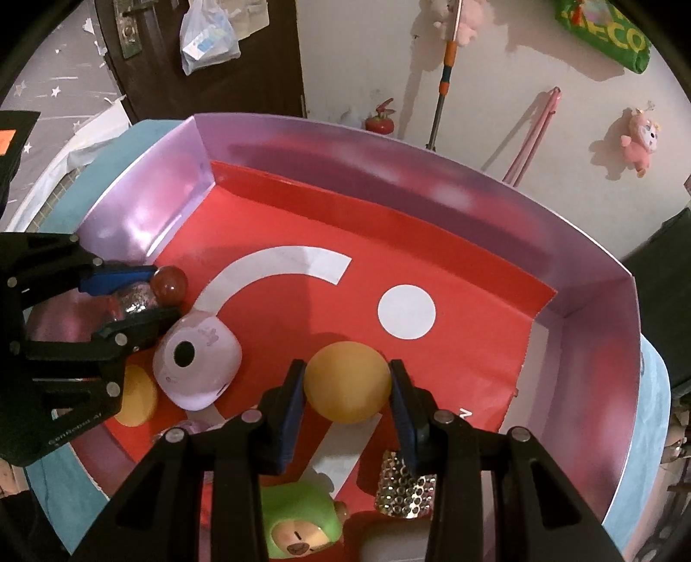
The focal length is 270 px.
> What's the distance from my viewpoint to the surface at (479,95)? Round it. Write numbers in words.
sixty-six centimetres
> What's the distance from my viewpoint to the rhinestone tube at (406,489)? Round it. Write numbers in words.
nine centimetres
> What's the distance from my viewpoint to the surface at (450,102)? Round it. Write numbers in words.
seventy-five centimetres
> What's the distance from my viewpoint to the green-hooded figurine at (302,523)? Round it. Write numbers in words.
seven centimetres
> What's the distance from my viewpoint to the surface at (348,386)? Round it. Write numbers in words.
eleven centimetres
> What's the distance from my viewpoint to the surface at (416,397)? Round it. Write numbers in words.
eight centimetres
> What depth would a depth sensor at the camera report for the orange ball at (348,381)? Round it. Write numbers in words.
eleven centimetres
> whether the surface at (185,378) is farther from the viewer than the surface at (409,107)
no
